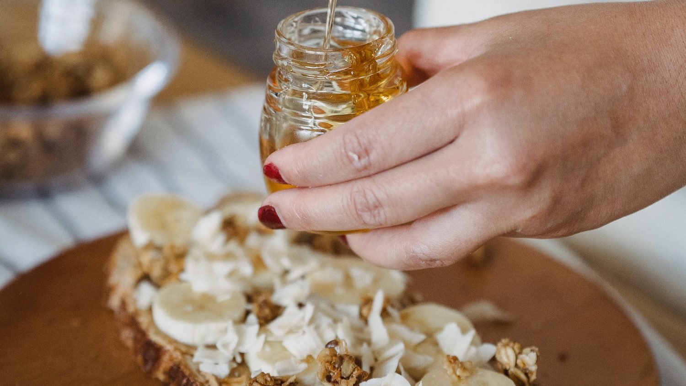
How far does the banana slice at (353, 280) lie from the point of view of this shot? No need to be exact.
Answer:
40 centimetres
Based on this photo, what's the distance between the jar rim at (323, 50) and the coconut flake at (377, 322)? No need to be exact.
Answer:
10 centimetres
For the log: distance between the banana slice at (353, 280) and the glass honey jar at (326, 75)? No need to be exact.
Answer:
11 centimetres
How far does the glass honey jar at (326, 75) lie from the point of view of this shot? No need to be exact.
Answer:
31 centimetres
